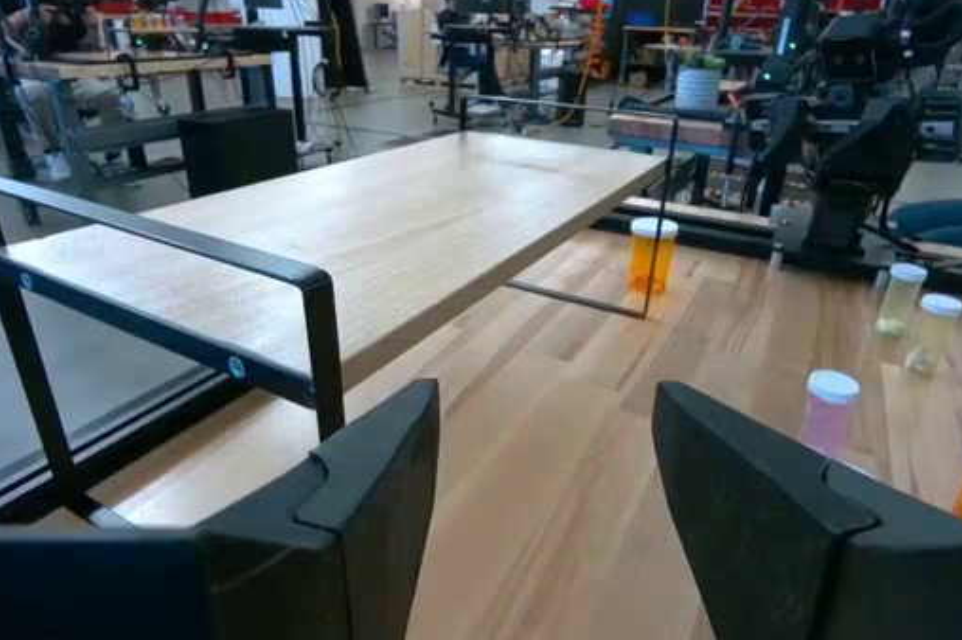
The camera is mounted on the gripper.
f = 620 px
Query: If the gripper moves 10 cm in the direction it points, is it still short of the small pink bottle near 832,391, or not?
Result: Yes
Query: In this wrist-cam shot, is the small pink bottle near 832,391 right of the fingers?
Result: Yes
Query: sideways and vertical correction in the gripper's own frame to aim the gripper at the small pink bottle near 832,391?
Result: Right by 17.5 cm; down by 10.8 cm
